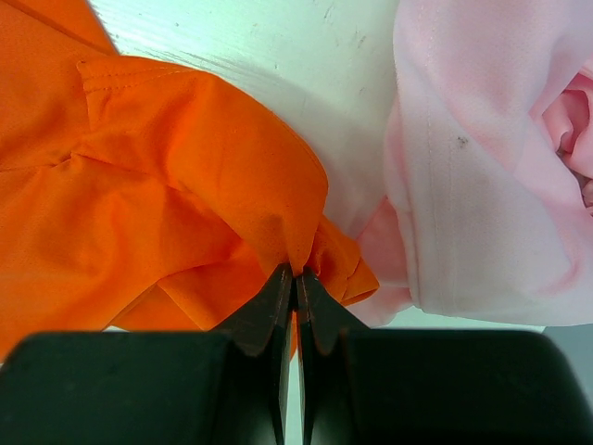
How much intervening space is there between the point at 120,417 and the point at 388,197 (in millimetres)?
138

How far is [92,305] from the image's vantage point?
200 millimetres

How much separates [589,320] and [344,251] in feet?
0.376

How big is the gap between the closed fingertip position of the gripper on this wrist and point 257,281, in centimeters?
6.5

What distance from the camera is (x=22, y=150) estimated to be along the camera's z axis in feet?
0.631

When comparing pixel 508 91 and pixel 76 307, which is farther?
pixel 76 307

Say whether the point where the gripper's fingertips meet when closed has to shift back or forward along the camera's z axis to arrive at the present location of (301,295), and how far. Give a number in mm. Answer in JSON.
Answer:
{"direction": "back", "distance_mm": 41}

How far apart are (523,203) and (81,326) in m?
0.223

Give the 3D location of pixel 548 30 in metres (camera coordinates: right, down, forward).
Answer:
(0.081, -0.061, 0.115)

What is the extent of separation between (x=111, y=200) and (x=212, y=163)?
7.1 cm

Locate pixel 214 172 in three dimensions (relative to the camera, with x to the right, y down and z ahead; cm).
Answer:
(-3.5, -2.2, 16.5)

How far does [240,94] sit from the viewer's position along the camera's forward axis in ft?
0.595

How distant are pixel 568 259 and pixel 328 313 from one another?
119 mm

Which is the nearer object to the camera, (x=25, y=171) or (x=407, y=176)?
(x=407, y=176)

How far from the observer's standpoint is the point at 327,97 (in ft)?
0.746

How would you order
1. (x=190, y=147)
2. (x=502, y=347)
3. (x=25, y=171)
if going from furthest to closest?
(x=25, y=171) > (x=190, y=147) > (x=502, y=347)

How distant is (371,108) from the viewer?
9.19 inches

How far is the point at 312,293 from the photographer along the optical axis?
0.107m

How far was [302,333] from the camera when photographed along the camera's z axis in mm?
78

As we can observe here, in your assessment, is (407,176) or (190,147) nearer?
(407,176)

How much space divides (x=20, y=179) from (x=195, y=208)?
0.093 m

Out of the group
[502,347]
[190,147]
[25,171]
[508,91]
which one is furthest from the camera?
[25,171]

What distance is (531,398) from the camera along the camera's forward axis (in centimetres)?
2.9

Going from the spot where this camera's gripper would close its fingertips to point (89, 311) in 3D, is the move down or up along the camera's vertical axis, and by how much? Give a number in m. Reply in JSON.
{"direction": "down", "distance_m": 0.029}

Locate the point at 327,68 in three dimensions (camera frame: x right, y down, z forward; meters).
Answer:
(0.021, -0.093, 0.222)

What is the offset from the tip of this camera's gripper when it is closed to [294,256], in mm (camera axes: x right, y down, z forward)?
(0, -7, -2)

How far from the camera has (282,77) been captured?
22.0 cm
